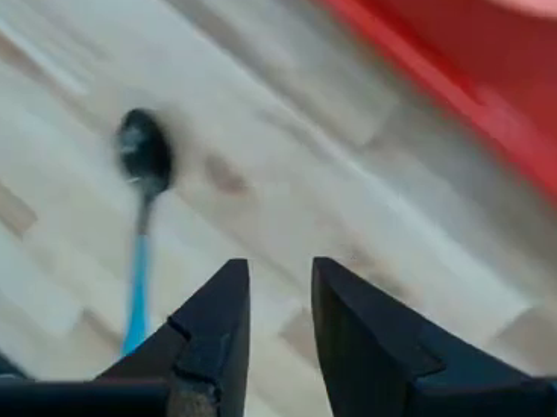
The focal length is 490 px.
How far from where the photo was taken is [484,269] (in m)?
0.320

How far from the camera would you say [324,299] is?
95mm

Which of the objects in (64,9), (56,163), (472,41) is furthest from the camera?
(56,163)

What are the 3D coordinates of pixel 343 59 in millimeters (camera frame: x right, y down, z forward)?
(39, -89, 297)

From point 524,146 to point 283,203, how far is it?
14.4 cm

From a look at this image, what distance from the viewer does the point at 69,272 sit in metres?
0.373

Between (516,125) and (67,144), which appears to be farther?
(67,144)

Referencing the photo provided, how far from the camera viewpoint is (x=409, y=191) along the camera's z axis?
1.030 feet

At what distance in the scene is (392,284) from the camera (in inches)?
13.12

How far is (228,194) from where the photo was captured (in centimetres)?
33.4

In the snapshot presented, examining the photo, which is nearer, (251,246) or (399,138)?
(399,138)

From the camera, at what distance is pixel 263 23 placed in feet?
0.977

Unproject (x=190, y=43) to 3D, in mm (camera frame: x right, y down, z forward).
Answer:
(-57, -106, 308)

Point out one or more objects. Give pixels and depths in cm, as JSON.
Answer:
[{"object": "spoon", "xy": [146, 163], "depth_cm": 31.7}]

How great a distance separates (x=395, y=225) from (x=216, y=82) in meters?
0.147

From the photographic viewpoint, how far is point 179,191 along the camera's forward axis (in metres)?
0.339

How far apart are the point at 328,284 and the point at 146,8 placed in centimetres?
27.4

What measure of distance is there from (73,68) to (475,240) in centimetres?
28.8
